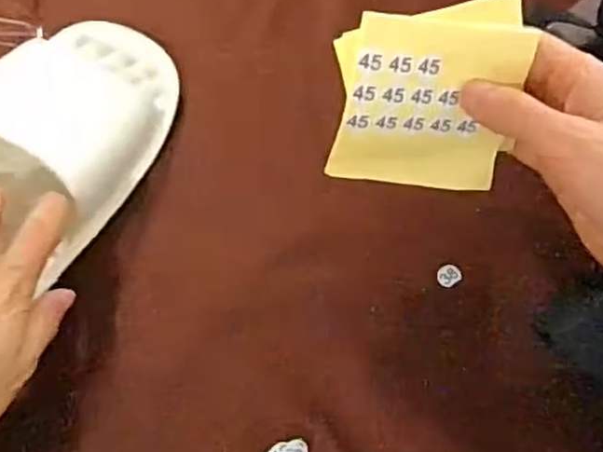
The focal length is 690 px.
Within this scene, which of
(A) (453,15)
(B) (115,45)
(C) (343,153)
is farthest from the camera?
(B) (115,45)

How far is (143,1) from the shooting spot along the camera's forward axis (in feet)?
1.582

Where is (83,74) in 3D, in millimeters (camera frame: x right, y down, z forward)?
(-127, -87, 424)

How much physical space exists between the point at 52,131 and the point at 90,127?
0.021 m

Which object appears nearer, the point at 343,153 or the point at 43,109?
the point at 343,153

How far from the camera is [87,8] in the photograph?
48.0 centimetres

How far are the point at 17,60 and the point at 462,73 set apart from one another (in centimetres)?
25.7

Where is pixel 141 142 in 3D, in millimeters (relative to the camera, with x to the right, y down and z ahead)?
(-93, -48, 420)

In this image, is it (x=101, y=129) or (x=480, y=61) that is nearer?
(x=480, y=61)

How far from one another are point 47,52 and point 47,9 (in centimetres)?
6.5

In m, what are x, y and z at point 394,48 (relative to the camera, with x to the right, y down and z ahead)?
(0.041, -0.076, 0.309)

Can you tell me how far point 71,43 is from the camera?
18.30 inches

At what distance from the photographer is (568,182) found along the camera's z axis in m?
0.306

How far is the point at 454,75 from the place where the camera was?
0.322 meters

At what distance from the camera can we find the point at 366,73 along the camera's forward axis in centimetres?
31.0

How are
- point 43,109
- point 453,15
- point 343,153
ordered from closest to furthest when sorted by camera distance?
point 453,15, point 343,153, point 43,109

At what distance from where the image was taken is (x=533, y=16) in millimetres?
465

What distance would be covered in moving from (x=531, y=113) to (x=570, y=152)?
2.5 cm

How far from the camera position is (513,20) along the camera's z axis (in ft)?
1.035

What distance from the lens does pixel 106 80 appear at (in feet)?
1.397

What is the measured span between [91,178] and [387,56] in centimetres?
17.9

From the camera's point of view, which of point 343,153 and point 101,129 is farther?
point 101,129

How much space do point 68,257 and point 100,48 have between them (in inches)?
5.70
